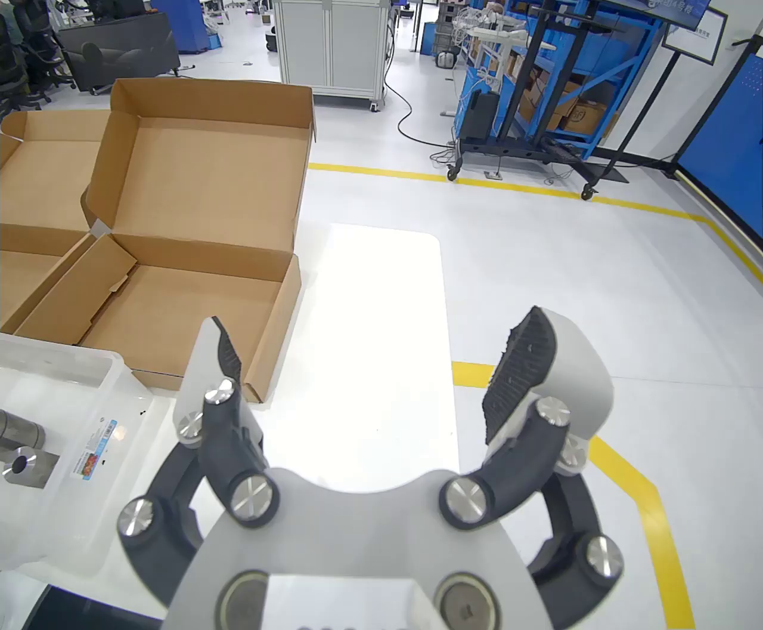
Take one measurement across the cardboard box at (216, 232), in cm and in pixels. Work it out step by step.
True size ≈ 32.8 cm
Opposite edges: (87, 192), (296, 257)
Size in the image = √((296 − 87)² + (257 − 192)²) = 219 px
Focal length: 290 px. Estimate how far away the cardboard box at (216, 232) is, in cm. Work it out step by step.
Distance = focal length × true size ÷ size in the image = 290 × 32.8 ÷ 219 = 43.4 cm
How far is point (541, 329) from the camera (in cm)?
8.9
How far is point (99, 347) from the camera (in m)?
0.397
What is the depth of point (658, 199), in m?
2.033
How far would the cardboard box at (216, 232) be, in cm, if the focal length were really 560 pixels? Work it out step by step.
Distance = focal length × true size ÷ size in the image = 560 × 32.8 ÷ 219 = 83.9 cm
